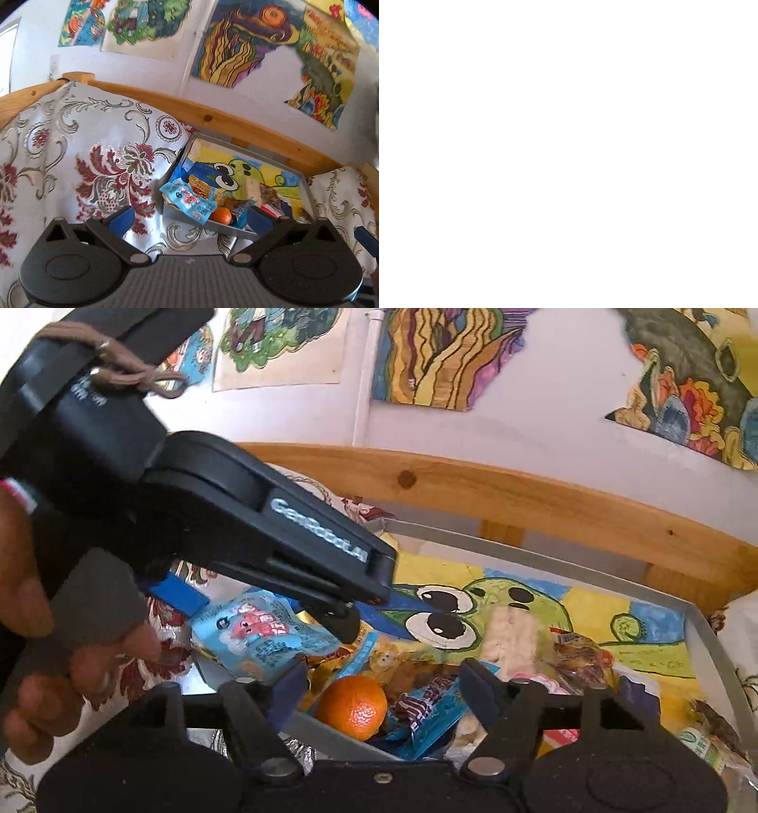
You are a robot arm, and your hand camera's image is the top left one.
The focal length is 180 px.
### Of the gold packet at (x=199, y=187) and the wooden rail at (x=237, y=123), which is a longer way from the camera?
The wooden rail is the farther one.

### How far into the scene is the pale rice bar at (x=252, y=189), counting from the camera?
I'd estimate 35.7 cm.

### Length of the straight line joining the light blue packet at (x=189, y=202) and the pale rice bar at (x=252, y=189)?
Roughly 15.2 cm in a straight line.

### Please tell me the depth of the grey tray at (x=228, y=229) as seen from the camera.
27.8 cm.

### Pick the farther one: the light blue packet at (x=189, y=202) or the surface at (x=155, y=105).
The surface at (x=155, y=105) sits farther back.

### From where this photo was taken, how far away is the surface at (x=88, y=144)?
Around 26.9 cm.

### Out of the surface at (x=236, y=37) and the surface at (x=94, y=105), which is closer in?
The surface at (x=94, y=105) sits closer.

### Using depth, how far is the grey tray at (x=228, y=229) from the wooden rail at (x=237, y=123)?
About 28.4 cm.

